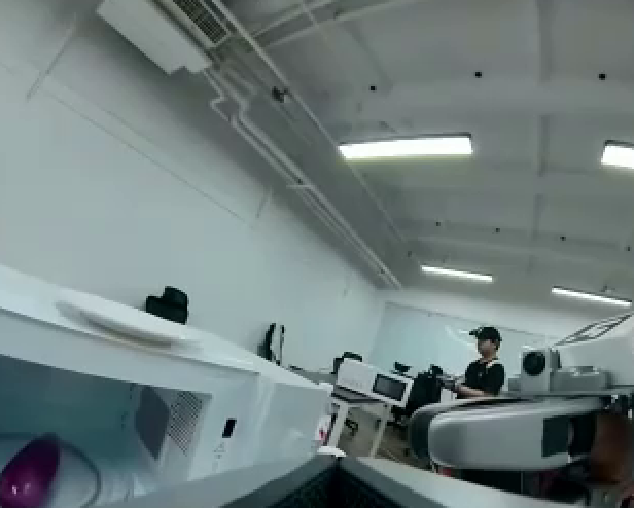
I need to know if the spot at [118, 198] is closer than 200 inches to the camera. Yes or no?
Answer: yes
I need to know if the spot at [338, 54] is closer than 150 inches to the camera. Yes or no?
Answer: yes
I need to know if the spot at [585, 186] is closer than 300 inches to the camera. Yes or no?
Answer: yes
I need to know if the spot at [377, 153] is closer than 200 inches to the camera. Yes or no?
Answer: yes
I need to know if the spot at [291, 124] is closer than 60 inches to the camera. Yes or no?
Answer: no
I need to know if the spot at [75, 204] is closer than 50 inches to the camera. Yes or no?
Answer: no
